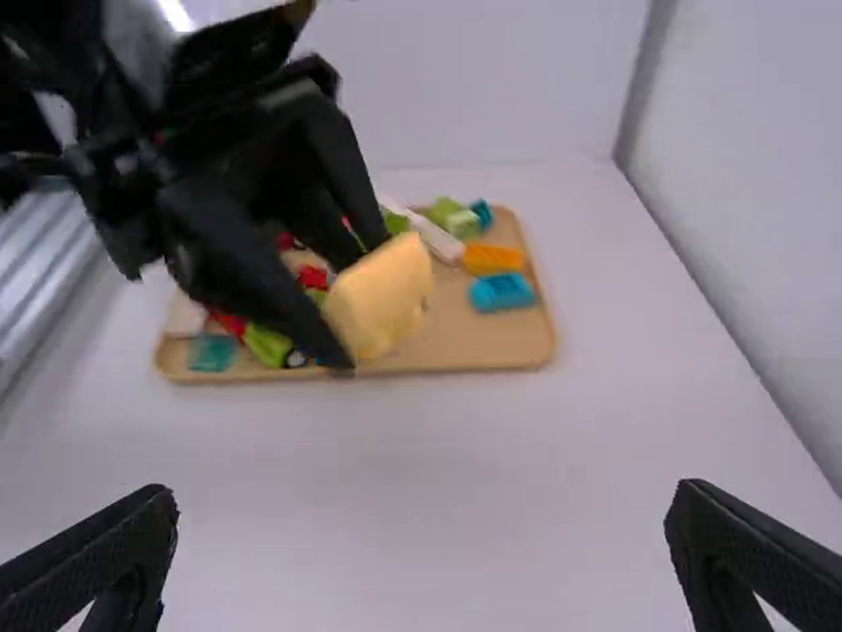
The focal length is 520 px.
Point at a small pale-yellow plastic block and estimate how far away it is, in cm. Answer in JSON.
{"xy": [375, 302], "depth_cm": 16.3}
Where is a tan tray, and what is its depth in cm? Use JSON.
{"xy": [461, 339], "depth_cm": 50.4}
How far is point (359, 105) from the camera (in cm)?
69.7
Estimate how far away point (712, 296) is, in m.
0.581
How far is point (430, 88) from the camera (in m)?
0.688
